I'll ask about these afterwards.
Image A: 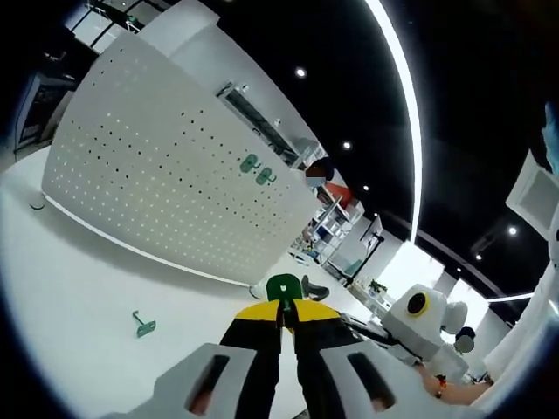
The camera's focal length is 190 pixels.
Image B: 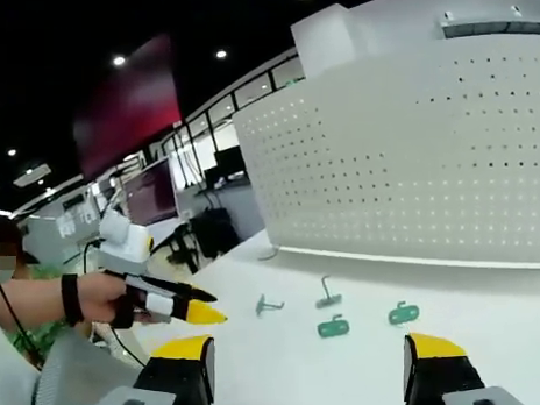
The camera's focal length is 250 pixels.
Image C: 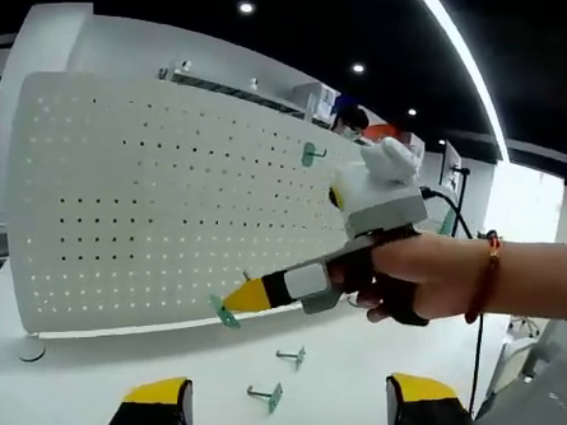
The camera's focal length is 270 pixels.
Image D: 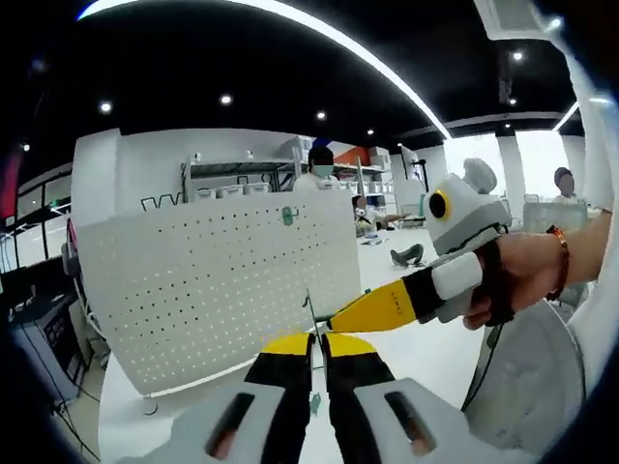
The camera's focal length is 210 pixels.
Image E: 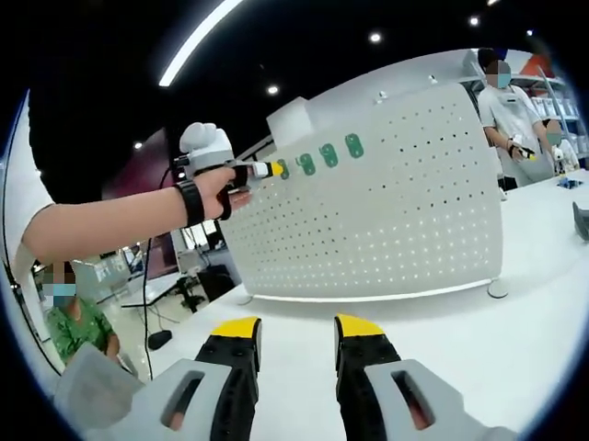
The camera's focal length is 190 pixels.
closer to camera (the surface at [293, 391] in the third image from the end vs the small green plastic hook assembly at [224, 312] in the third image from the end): The small green plastic hook assembly at [224, 312] in the third image from the end.
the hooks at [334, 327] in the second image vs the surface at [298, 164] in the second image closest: The hooks at [334, 327] in the second image.
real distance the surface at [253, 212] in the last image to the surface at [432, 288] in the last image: 18 inches.
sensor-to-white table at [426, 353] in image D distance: 13 inches.
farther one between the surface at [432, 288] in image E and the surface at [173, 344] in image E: The surface at [173, 344] in image E.
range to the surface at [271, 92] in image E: 88 inches.
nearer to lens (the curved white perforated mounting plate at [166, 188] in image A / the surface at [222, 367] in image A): The surface at [222, 367] in image A.
